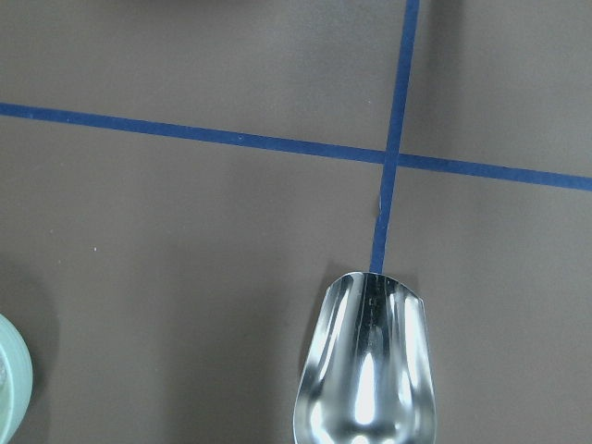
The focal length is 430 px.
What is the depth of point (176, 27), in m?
0.34
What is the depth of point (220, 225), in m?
0.34
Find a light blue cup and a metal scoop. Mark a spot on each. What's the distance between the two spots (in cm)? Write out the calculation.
Light blue cup: at (15, 358), depth ≈ 30.2 cm
Metal scoop: at (366, 388), depth ≈ 30.2 cm
Gap in the image plane ≈ 25.0 cm
Depth gap = 30.2 - 30.2 = 0.0 cm
Straight-line distance = sqrt(gap in the image plane^2 + depth gap^2) = sqrt(25.0^2 + 0.0^2) = 25.0 cm
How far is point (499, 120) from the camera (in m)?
0.33
